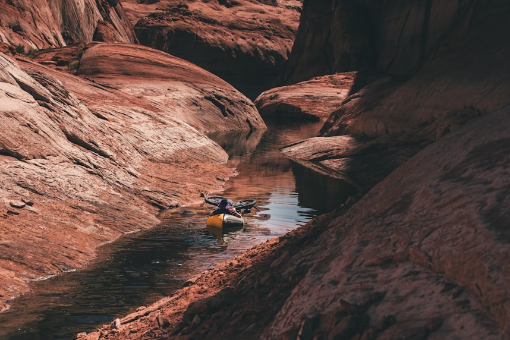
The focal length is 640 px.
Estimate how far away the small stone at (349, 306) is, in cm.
510.2
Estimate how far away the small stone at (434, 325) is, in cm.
440.2
